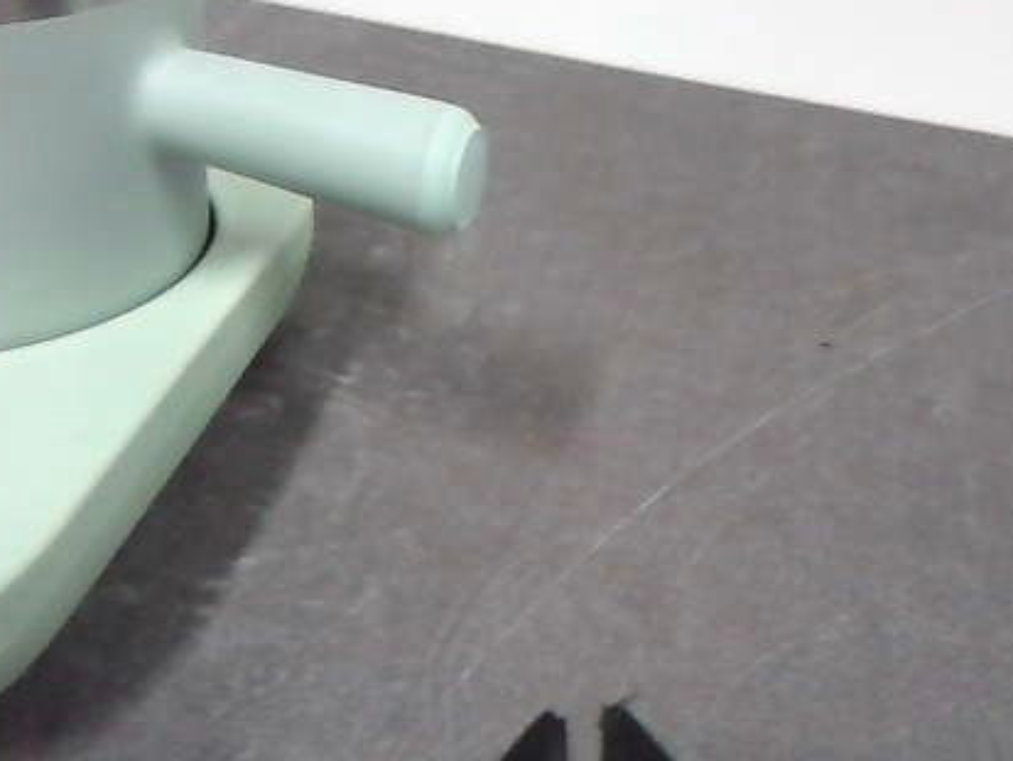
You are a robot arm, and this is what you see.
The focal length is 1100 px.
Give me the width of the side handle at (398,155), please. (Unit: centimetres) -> 2.9 centimetres
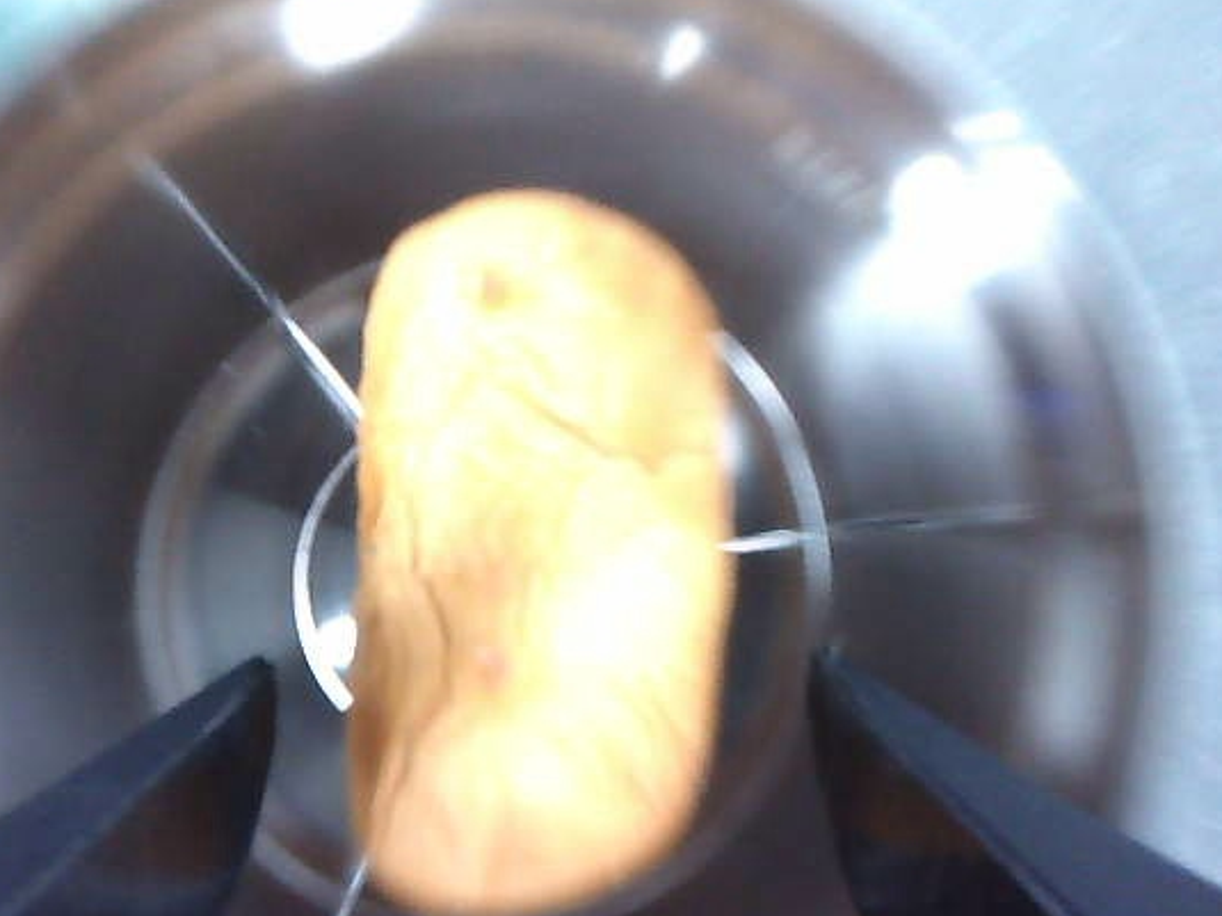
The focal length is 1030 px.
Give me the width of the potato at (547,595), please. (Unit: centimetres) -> 4.5 centimetres
